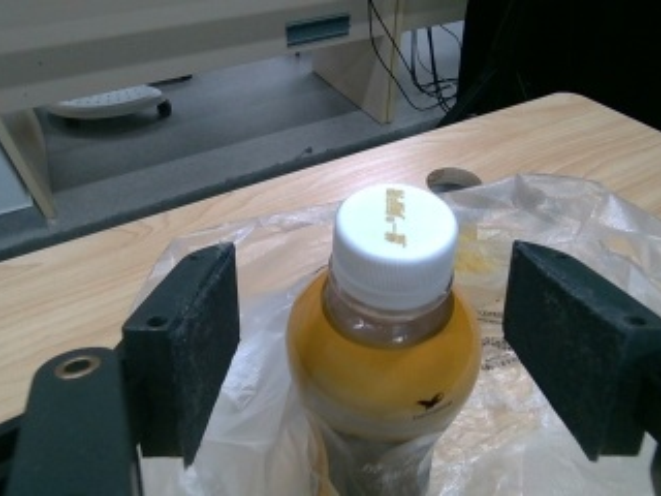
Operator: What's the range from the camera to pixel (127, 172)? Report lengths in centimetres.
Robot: About 146.9 cm.
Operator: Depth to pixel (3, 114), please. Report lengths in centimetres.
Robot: About 110.6 cm from the camera.
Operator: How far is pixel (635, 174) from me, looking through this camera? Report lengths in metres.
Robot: Somewhere near 0.412 m.
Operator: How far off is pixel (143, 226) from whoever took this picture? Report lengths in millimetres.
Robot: Around 361 mm.
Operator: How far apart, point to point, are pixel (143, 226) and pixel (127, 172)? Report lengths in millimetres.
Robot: Best guess: 1246 mm.
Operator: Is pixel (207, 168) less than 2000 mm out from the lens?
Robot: Yes.
